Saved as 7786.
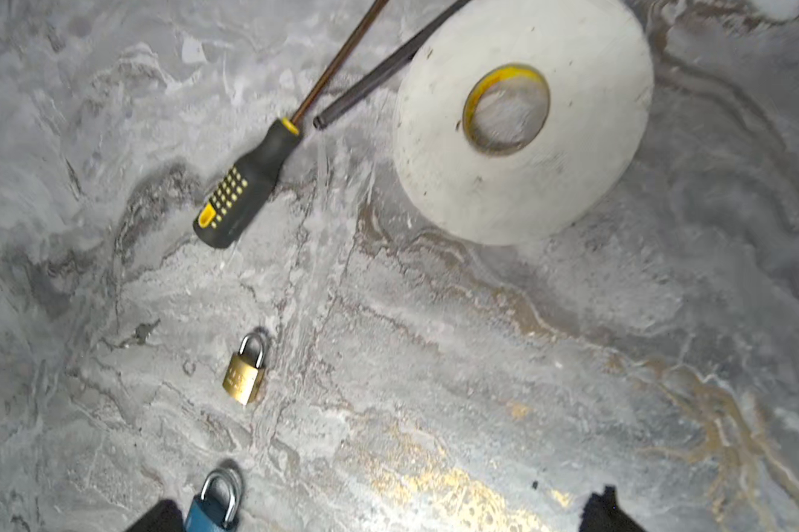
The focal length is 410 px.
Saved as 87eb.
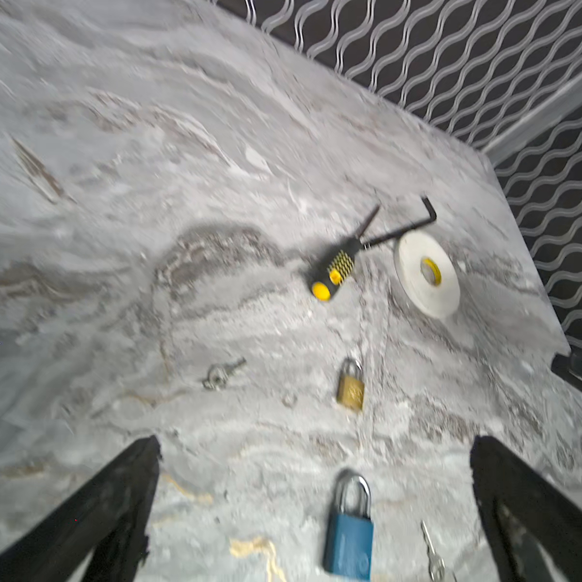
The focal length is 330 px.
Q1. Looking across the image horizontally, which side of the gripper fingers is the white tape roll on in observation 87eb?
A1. Right.

